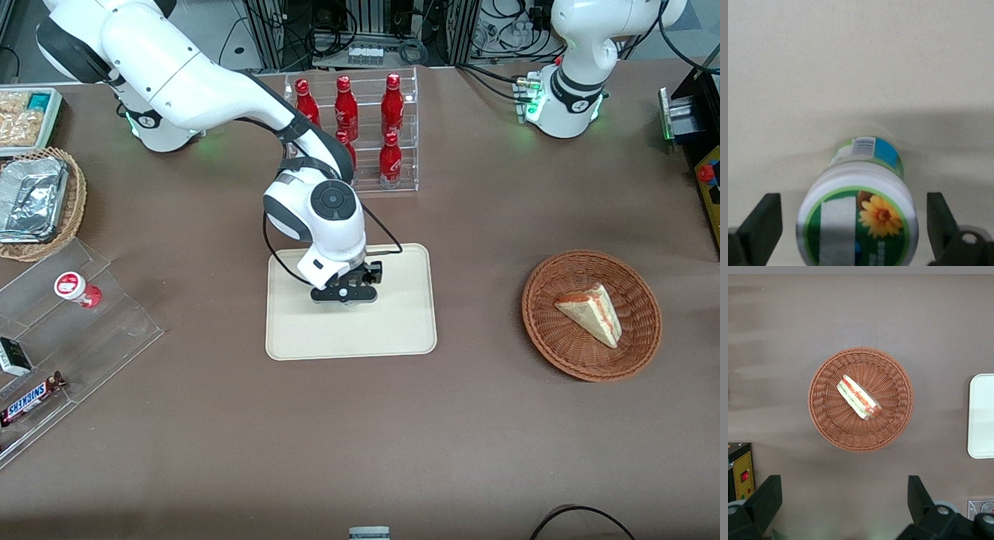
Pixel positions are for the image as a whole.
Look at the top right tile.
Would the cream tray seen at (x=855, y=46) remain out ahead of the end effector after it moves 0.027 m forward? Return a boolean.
true

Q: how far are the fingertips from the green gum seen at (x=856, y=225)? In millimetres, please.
Around 22 mm, I'd say.

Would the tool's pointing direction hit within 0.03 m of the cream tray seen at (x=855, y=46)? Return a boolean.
false

